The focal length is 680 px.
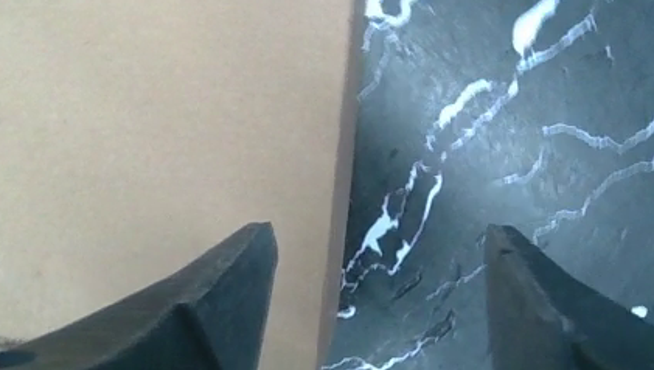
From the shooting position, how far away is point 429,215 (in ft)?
0.865

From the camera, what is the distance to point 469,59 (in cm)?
25.6

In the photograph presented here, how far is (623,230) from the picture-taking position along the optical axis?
257mm

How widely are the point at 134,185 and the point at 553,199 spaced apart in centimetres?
15.4

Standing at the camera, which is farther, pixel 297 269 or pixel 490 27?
pixel 490 27

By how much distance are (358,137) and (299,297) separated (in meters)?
0.079

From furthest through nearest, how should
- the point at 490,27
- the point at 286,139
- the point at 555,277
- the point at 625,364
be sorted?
1. the point at 490,27
2. the point at 286,139
3. the point at 555,277
4. the point at 625,364

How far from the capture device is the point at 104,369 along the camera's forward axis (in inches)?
2.91

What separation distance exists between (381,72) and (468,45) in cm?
3.5

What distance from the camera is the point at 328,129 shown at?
20.2 cm

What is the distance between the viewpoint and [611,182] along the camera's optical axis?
255 mm

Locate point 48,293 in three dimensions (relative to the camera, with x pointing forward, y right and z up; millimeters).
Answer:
(214, -82, -32)

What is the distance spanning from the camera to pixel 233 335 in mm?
121

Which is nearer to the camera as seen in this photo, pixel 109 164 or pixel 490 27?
pixel 109 164

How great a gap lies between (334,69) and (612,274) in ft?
0.473

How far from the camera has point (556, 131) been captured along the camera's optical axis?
25.5 cm

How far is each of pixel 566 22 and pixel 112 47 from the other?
0.164 m

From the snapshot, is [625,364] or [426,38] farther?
[426,38]

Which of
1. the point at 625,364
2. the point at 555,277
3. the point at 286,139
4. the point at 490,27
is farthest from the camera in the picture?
the point at 490,27

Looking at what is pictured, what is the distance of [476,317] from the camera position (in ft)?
0.872

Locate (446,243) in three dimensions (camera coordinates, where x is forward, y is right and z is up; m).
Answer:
(0.264, 0.048, -0.023)

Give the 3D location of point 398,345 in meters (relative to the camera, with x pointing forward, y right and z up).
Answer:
(0.270, 0.029, -0.064)

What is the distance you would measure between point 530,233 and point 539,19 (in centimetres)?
8.4
